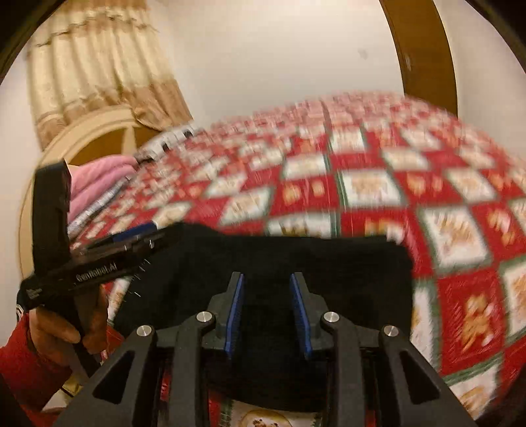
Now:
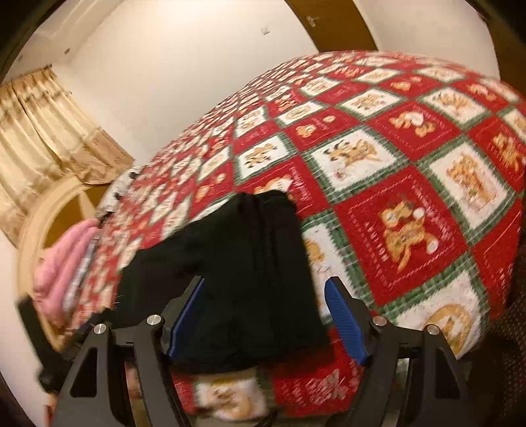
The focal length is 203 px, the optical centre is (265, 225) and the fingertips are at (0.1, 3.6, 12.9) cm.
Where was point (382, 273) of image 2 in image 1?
[452, 350]
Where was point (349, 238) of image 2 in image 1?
[442, 313]
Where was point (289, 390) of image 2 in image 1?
out of view
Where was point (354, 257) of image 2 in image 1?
[440, 330]
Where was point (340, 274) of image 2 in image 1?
[426, 343]
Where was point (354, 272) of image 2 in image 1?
[437, 344]
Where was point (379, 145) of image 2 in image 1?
[477, 235]
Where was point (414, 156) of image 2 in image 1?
[498, 259]
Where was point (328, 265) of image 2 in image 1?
[420, 331]
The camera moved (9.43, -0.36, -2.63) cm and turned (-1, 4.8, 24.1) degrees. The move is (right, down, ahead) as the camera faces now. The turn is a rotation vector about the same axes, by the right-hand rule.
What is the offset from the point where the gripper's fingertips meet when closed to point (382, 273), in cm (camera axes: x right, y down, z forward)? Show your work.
Same point in image 1: (452, 350)
Lens distortion: too large to triangulate
Estimated depth ≈ 12.8 cm
Right of the camera ≈ 8.6 cm
Down from the camera ≈ 3.5 cm
From the fingertips = (right, down, depth) - fingertips = (8.6, 3.5, 12.8) - (0.1, 3.6, 12.9) = (8.5, -0.1, -0.1) cm
Would the fingertips close on that exact spot? no
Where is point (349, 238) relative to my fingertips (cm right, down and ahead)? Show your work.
Same point in image 1: (442, 313)
Lens distortion: too large to triangulate
Estimated depth ≈ 15.2 cm
Right of the camera ≈ 6.8 cm
Down from the camera ≈ 1.0 cm
From the fingertips = (right, down, depth) - fingertips = (6.8, 1.0, 15.2) - (0.1, 3.6, 12.9) = (6.7, -2.6, 2.3) cm
Would the fingertips close on that exact spot? no
